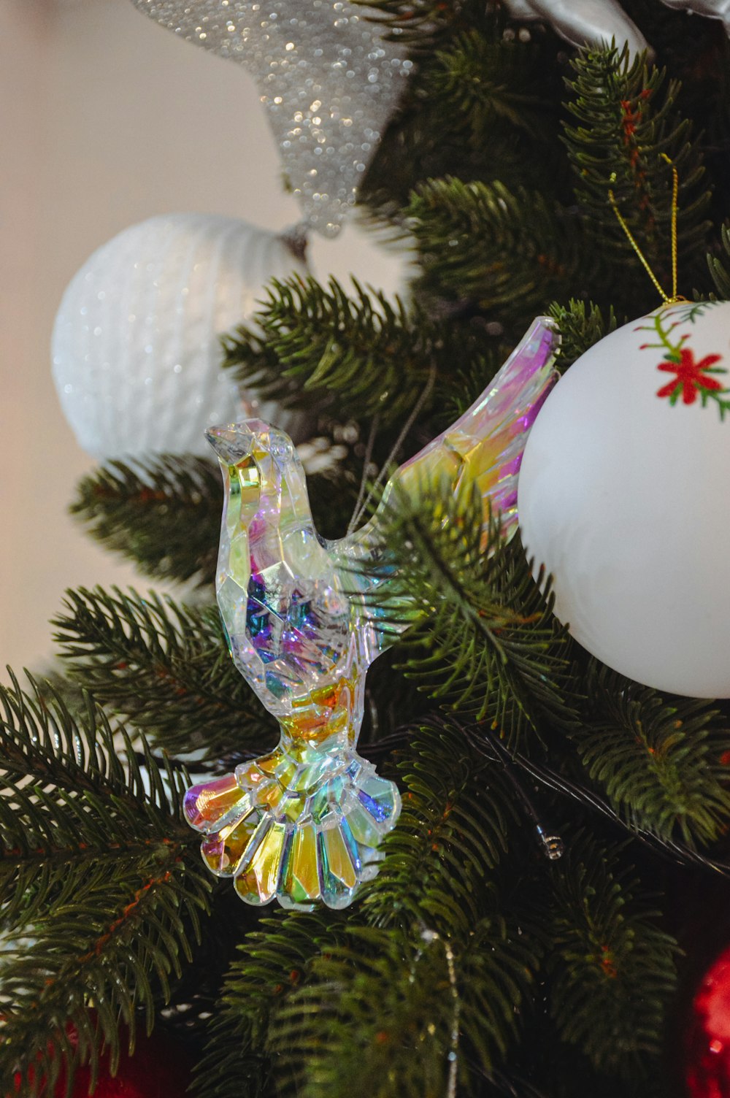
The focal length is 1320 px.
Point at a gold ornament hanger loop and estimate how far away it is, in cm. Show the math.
Location: (673, 231)
Edge pixels: (661, 154), (666, 304)
Apparent size = √((666 - 661)² + (304 - 154)²) = 150 px
True size ≈ 3.3 cm
Distance from the camera = focal length × true size / apparent size = 1320 × 3.3 / 150 = 29.0 cm
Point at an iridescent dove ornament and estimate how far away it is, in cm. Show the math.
Location: (329, 644)
Edge pixels: (241, 899), (540, 318)
Apparent size = √((540 - 241)² + (899 - 318)²) = 653 px
True size ≈ 13.7 cm
Distance from the camera = focal length × true size / apparent size = 1320 × 13.7 / 653 = 27.7 cm
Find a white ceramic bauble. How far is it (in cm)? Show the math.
Location: (161, 333)
Edge pixels: (87, 449), (234, 219)
Apparent size = √((234 - 87)² + (449 - 219)²) = 273 px
True size ≈ 8.0 cm
Distance from the camera = focal length × true size / apparent size = 1320 × 8.0 / 273 = 38.7 cm
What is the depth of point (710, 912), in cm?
27.7
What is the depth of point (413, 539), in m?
0.22
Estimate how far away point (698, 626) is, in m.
0.25
